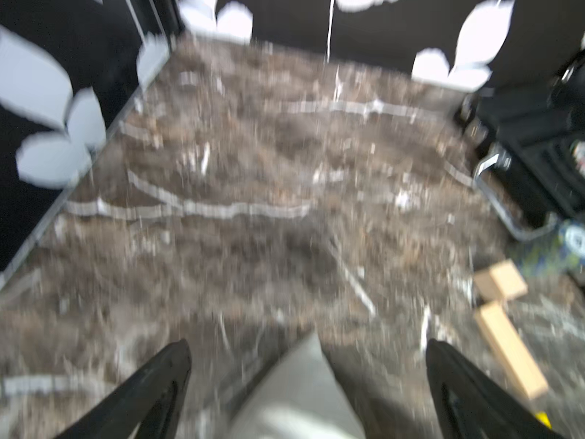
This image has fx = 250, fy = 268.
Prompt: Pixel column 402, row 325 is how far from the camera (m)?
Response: 0.251

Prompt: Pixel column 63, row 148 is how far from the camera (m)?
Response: 0.340

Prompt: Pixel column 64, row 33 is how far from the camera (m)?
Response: 0.312

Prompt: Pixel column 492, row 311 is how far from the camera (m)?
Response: 0.247

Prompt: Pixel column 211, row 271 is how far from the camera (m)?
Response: 0.270

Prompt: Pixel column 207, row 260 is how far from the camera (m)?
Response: 0.275

